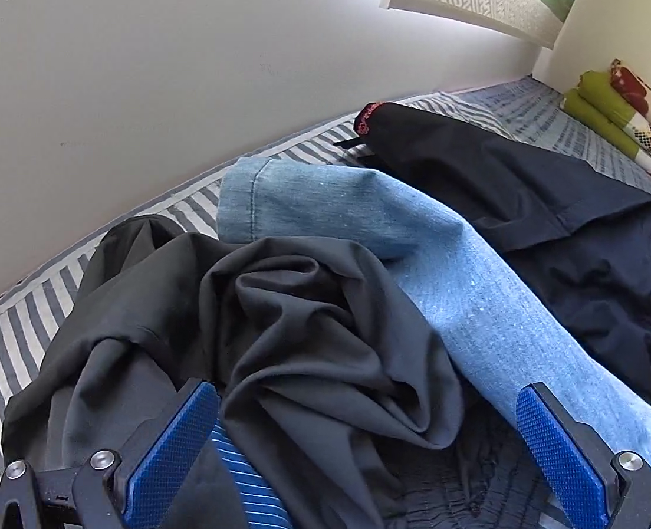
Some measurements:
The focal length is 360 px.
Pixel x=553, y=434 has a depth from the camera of 2.9 inches.
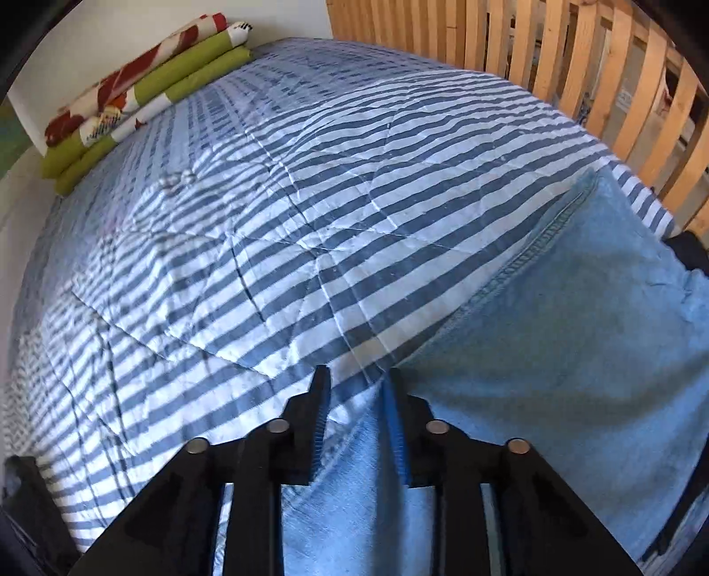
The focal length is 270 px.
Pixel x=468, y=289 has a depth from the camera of 6.5 inches.
